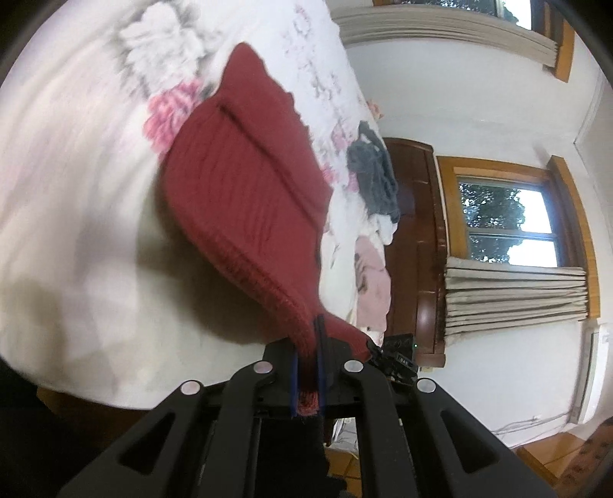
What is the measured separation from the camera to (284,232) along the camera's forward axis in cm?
44.6

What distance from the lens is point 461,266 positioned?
1295 millimetres

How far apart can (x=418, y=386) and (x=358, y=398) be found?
0.021 metres

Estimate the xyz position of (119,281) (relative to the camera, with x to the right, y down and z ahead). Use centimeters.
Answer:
(-16.5, 1.9, 15.8)

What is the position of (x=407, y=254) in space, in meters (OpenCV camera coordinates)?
(0.684, -0.033, 1.478)

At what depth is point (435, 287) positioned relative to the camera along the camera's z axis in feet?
4.560

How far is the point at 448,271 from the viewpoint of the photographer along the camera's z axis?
132.3cm

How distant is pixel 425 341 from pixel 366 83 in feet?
7.209

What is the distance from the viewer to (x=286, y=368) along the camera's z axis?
0.082m

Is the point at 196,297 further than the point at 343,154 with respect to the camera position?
No

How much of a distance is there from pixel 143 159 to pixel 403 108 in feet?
8.172

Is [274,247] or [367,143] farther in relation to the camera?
[367,143]

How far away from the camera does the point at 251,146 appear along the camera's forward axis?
1.085 ft

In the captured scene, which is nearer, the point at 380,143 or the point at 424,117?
the point at 380,143

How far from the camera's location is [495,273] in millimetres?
1210

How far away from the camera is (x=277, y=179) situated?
41.1 cm

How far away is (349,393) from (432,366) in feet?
5.152
